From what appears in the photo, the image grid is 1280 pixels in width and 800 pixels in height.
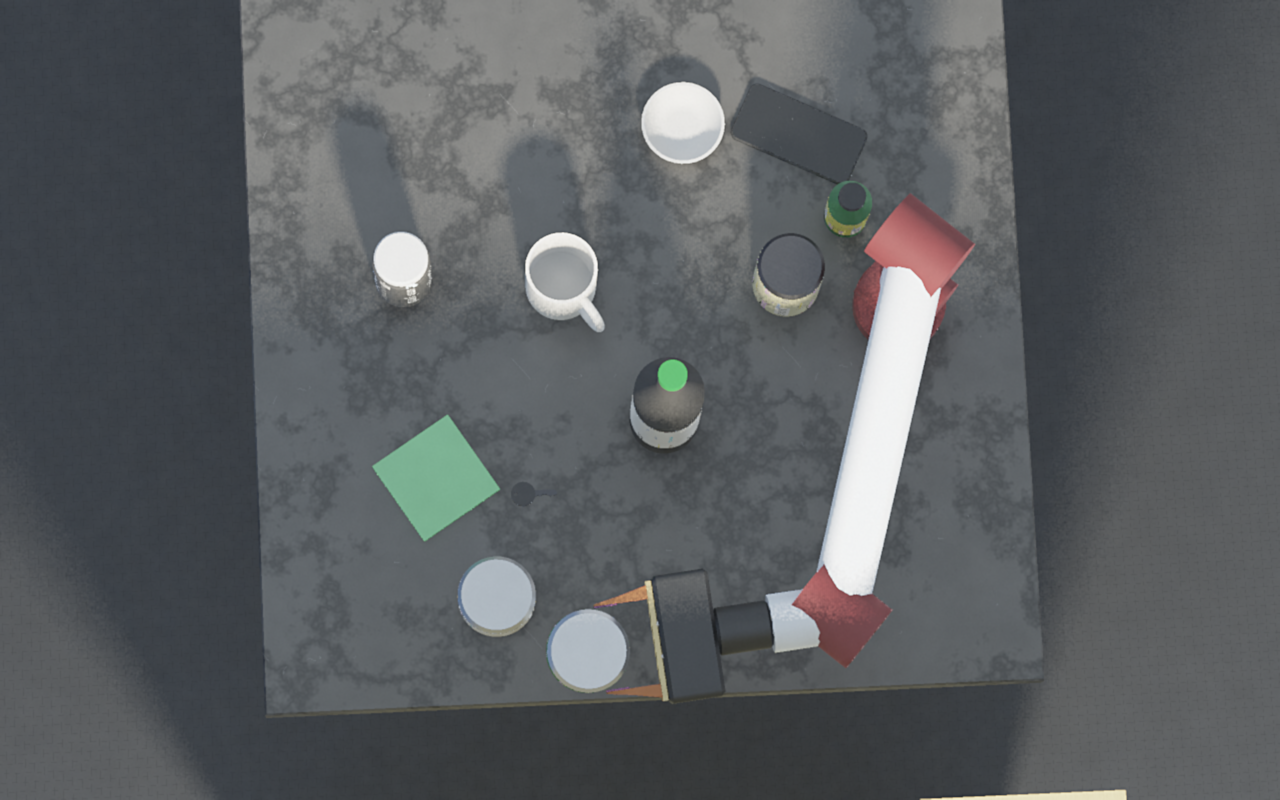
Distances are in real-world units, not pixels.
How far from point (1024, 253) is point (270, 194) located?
1.332 m

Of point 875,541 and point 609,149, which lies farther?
point 609,149

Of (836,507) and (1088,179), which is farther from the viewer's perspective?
(1088,179)

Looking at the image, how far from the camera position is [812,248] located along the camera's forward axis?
5.266 meters

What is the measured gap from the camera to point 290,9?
212.86 inches

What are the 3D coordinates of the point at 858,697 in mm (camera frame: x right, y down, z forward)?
(282, 384, 6240)

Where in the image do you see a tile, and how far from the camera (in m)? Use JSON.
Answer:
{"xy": [436, 478], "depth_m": 5.319}

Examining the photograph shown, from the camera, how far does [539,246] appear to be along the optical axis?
5.280 metres

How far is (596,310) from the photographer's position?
5.275 meters

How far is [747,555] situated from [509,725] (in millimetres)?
978

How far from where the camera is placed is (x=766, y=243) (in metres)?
5.269

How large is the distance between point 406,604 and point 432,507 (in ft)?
0.362

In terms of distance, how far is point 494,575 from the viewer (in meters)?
5.275

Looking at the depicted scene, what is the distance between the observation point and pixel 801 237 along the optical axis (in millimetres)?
5268

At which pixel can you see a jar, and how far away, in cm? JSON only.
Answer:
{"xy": [402, 269], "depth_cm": 522.9}

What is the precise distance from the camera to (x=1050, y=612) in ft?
20.554

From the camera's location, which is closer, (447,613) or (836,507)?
(836,507)

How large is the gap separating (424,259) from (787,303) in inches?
15.75

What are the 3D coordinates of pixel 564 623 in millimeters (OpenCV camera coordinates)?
(-77, 229, 4953)
